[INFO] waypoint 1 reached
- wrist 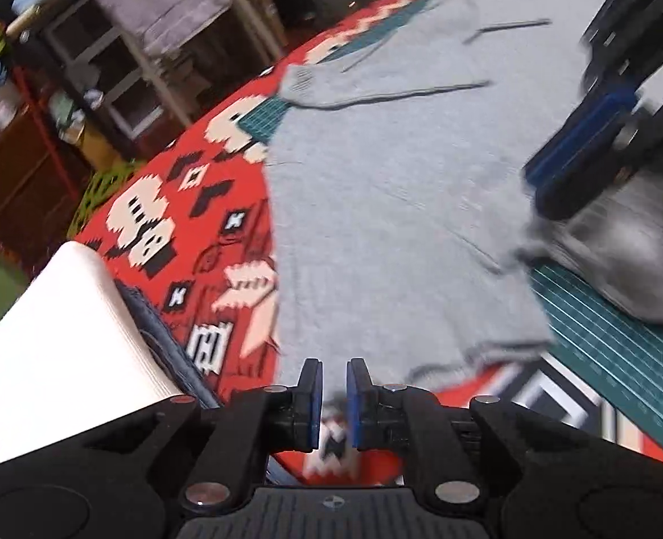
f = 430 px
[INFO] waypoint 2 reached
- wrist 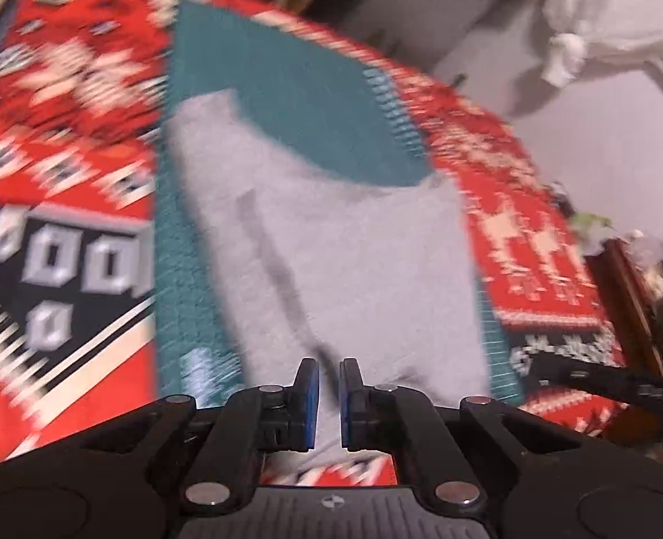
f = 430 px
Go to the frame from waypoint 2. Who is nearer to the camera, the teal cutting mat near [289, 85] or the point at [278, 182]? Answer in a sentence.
The point at [278, 182] is nearer the lens.

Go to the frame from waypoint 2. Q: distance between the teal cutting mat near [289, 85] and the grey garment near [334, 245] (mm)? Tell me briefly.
Straight line: 198 mm.

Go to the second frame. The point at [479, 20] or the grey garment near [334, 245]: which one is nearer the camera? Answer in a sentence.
The closer one is the grey garment near [334, 245].

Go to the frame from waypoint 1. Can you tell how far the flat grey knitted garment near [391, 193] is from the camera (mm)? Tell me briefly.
Depth: 253 mm.

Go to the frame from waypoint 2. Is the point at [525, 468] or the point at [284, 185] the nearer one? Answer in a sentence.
I'd say the point at [525, 468].

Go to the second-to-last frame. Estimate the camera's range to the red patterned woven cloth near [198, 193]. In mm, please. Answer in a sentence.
I'd say 338 mm.

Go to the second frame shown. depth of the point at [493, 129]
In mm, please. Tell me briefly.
Depth: 668 mm.

